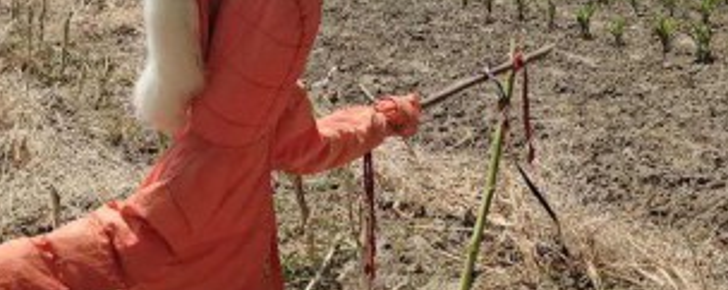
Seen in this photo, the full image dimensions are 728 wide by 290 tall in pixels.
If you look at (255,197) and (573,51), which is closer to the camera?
(255,197)

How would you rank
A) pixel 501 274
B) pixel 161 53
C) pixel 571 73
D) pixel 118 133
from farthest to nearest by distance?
pixel 571 73 > pixel 118 133 > pixel 501 274 > pixel 161 53

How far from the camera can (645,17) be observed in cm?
848

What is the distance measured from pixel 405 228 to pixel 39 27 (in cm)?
340

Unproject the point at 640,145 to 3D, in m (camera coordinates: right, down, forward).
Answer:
(1.25, 0.00, 5.25)

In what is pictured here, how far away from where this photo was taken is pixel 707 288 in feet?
10.8

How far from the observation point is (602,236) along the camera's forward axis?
3.69 meters

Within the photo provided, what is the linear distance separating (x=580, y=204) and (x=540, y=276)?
731 mm

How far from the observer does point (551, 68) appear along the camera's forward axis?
6.88 m

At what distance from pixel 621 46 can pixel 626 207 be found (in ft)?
10.5

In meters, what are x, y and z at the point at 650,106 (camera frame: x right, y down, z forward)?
(1.47, -0.20, 5.93)

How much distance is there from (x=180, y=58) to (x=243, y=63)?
0.39 feet

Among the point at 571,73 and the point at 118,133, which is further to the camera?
the point at 571,73

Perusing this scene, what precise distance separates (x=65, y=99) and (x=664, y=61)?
11.6 feet

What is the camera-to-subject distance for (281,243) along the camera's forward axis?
3.92 m

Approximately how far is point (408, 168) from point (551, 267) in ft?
3.17

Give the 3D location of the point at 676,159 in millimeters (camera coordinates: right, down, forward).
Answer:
(1363, 64, 5037)

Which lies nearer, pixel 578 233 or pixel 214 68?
pixel 214 68

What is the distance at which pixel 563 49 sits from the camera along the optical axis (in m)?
7.42

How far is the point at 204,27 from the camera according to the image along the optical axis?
91.0 inches

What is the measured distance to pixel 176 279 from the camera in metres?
2.42

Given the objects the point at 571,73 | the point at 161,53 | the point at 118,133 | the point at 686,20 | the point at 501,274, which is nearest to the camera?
the point at 161,53

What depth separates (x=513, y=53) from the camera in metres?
3.04
